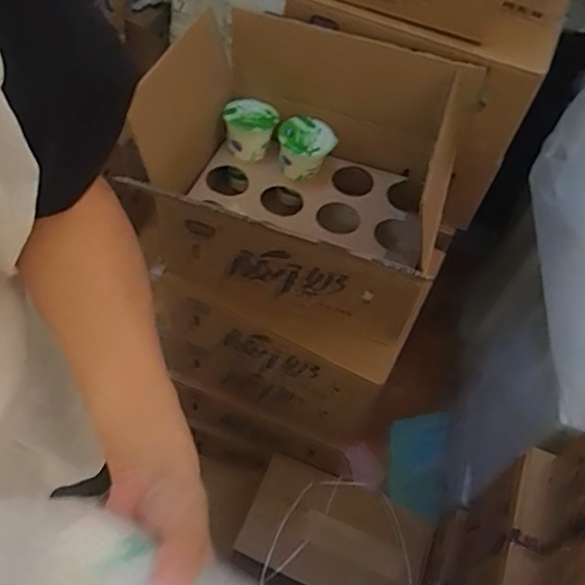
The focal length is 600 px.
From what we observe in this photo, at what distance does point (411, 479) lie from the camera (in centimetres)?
146.0

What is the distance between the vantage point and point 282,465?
1.21 m

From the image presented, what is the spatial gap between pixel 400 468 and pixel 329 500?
0.38 m

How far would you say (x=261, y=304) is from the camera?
35.28 inches

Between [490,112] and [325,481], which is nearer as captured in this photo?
[490,112]

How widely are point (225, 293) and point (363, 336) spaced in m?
0.21

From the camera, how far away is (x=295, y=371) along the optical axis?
937mm

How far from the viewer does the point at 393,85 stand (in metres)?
0.86

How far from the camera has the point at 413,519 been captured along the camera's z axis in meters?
1.12

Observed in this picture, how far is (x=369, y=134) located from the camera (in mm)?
937

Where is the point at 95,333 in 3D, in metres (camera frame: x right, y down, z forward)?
(-0.133, 0.028, 0.400)

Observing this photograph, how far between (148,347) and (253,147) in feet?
1.97

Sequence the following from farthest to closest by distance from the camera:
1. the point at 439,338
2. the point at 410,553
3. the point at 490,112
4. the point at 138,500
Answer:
the point at 439,338
the point at 410,553
the point at 490,112
the point at 138,500

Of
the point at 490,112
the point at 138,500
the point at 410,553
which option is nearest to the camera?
the point at 138,500

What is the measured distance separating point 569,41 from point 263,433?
3.287 ft

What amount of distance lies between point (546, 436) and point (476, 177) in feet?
1.38

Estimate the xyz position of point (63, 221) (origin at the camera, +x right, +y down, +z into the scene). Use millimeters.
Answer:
(-151, -47, 389)

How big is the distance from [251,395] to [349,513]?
29.7cm

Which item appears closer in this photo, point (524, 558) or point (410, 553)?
point (524, 558)

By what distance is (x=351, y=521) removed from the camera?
1.15m

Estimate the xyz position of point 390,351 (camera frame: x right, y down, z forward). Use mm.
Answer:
(138, 84, 859)

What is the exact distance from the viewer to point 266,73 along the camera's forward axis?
0.92 meters

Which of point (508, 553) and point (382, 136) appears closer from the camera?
point (508, 553)
